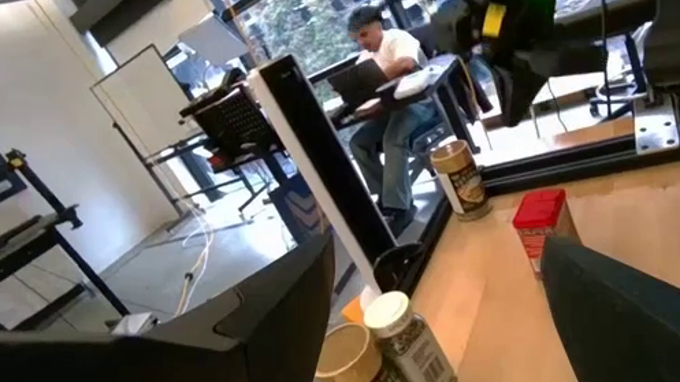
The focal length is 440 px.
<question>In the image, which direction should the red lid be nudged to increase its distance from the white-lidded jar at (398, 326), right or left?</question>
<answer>right</answer>
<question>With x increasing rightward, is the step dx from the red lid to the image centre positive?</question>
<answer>no</answer>
